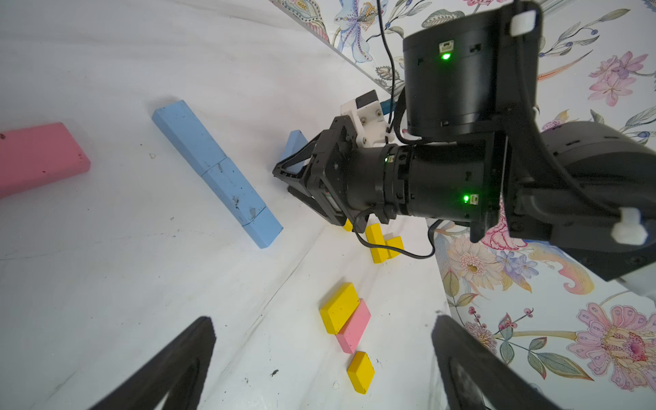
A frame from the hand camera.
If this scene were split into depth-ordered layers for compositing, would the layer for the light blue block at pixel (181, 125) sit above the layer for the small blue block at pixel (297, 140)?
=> yes
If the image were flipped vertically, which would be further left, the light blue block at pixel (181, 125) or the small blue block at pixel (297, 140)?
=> the light blue block
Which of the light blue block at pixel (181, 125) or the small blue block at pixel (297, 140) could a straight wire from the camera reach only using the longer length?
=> the small blue block
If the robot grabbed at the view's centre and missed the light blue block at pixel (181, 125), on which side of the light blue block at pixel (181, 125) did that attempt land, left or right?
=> right
